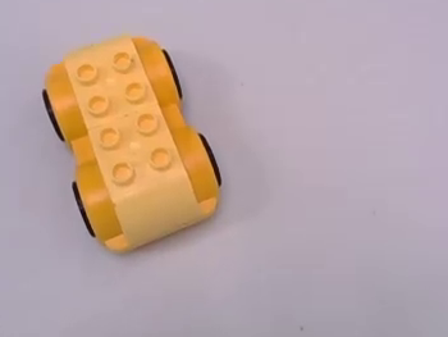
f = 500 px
Query: Estimate the physical length of the paler yellow block located at (149,178) from the picture. In centimeters, please.
Result: 8.8 cm
Query: How wide does the hand have to open to take the paler yellow block located at (149,178) (centimeters)?
Result: 5.0 cm
Query: In this picture, how far from the camera is the paler yellow block located at (149,178) (centimeters)?
Result: 19.8 cm
